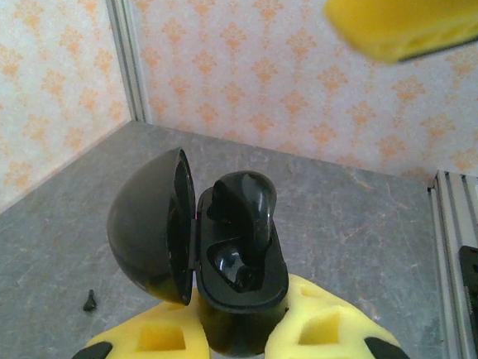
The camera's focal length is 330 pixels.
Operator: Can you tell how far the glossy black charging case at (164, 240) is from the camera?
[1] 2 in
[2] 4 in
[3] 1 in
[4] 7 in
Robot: 1
